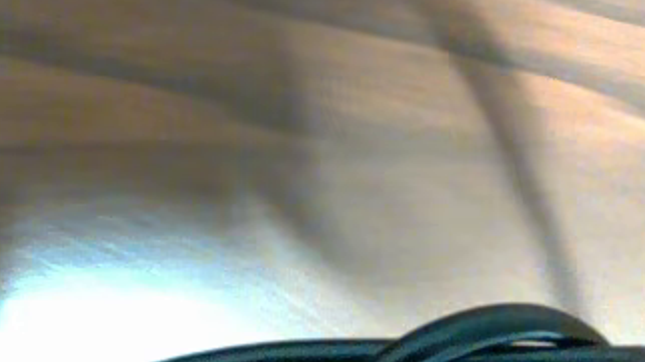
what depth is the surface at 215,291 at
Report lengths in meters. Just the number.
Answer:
0.130
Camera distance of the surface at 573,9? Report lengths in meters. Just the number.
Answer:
0.145
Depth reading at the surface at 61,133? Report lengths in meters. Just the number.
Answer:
0.112
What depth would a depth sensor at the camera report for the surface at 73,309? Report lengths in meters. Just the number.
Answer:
0.120
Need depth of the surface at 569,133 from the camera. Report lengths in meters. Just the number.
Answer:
0.154
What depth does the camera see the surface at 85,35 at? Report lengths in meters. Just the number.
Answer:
0.109
